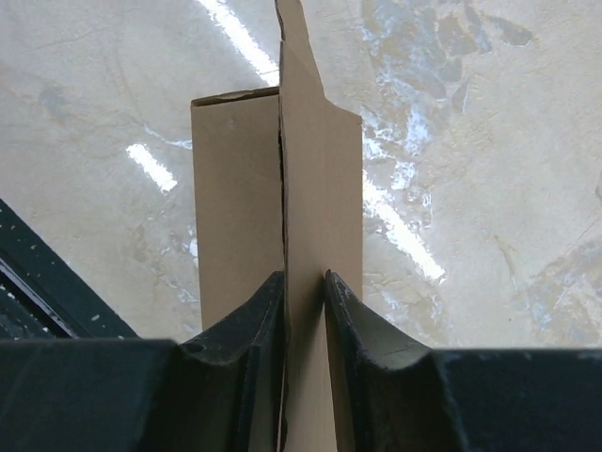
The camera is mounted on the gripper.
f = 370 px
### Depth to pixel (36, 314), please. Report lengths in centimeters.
25.4 centimeters

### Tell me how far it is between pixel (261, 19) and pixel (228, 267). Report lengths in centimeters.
16.9 centimeters

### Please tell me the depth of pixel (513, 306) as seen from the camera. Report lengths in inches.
10.6 inches

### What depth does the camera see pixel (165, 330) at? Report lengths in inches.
10.2 inches

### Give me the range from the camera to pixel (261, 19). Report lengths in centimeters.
23.5 centimeters

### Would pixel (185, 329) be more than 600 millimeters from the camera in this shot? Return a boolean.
false

